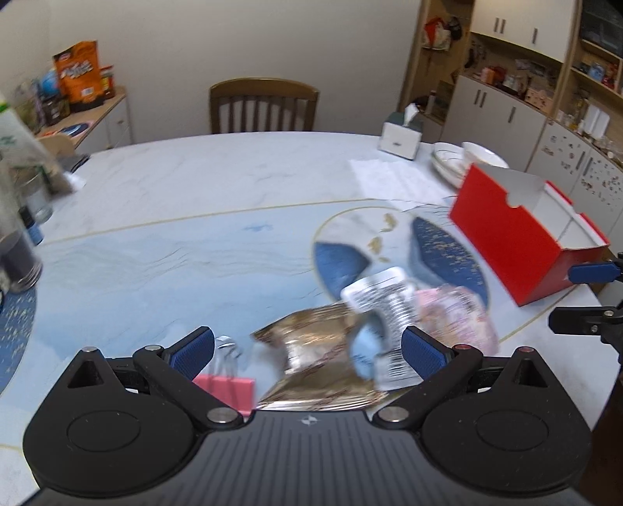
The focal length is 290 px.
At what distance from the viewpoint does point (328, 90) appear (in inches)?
46.02

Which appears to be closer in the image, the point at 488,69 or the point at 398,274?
the point at 398,274

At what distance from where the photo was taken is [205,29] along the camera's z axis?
2.675 ft

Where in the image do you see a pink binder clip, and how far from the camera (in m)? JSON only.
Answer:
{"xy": [230, 389], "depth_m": 0.197}

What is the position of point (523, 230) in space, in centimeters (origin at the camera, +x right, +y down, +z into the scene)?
(28.6, -3.9, 31.0)

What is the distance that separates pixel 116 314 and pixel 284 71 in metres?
1.179

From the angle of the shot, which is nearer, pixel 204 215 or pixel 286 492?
pixel 286 492

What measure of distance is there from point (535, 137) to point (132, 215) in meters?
2.380

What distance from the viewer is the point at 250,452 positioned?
48 mm

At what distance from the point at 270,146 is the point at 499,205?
1.449ft

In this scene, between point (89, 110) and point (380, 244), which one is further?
point (89, 110)

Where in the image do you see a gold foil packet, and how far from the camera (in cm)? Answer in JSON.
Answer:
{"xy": [319, 361], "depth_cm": 20.2}

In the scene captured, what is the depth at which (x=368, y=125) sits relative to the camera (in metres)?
1.362

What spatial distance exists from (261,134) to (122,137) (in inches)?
27.01

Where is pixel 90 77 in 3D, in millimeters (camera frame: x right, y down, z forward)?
(-735, -617, 629)

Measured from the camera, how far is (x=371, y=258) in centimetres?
35.8

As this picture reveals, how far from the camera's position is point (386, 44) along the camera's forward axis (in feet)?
3.482

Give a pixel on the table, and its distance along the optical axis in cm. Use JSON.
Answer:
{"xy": [194, 187], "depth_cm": 42.5}

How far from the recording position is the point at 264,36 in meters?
0.916

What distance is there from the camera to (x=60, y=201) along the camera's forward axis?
0.366 m
